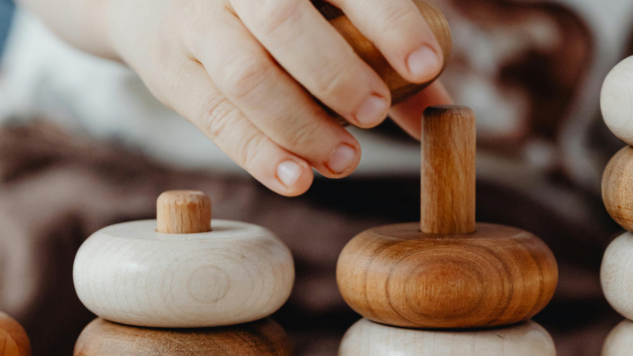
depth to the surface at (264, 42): 41.4 cm
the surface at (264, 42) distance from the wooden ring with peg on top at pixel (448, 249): 5.6 cm
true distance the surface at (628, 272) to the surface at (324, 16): 8.2 cm
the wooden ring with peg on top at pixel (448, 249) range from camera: 41.1 cm
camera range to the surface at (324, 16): 41.6 cm
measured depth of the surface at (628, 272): 41.9 cm
